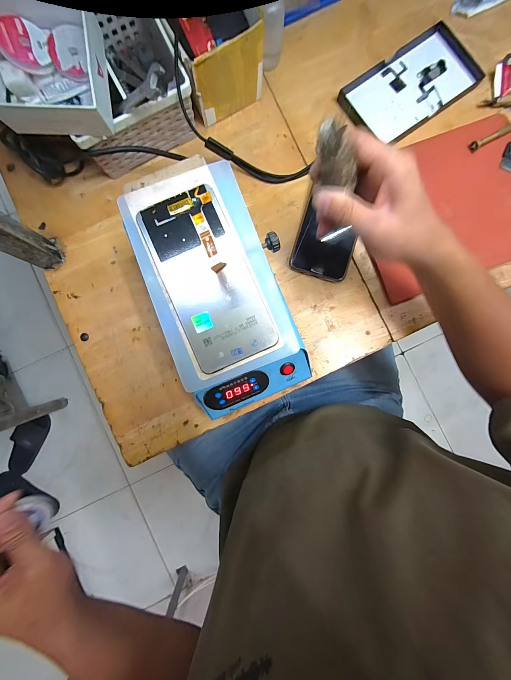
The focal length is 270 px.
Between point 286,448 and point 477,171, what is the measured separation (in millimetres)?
458

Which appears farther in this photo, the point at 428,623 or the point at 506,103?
the point at 506,103

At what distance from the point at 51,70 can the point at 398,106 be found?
1.392ft

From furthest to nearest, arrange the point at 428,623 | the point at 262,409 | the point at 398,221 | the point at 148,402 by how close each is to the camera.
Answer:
the point at 262,409 > the point at 148,402 > the point at 398,221 > the point at 428,623

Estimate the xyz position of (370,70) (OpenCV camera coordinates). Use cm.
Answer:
(16.0, -37.5, 37.3)

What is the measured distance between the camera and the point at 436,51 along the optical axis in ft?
1.223

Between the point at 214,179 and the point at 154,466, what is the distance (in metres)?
1.082

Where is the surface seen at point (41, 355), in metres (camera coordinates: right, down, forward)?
(-0.894, 0.066, 1.123)

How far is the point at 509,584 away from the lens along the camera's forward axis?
0.158 metres

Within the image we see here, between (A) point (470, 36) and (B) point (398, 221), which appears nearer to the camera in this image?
(B) point (398, 221)

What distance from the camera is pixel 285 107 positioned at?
0.381m

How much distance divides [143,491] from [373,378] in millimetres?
963

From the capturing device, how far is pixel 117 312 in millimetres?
370

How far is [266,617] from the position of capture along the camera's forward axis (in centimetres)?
20.8

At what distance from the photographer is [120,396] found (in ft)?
1.190

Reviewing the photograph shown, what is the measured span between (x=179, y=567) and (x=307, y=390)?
93.9 cm

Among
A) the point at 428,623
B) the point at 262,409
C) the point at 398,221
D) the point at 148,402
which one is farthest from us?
the point at 262,409

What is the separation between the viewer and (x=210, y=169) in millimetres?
241

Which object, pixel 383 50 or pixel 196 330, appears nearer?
pixel 196 330

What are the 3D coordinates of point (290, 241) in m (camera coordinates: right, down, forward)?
(0.049, -0.138, 0.375)

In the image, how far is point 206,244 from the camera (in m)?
0.230

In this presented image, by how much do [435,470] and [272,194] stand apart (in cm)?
38.2

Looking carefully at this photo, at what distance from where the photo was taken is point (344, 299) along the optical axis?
0.373 metres
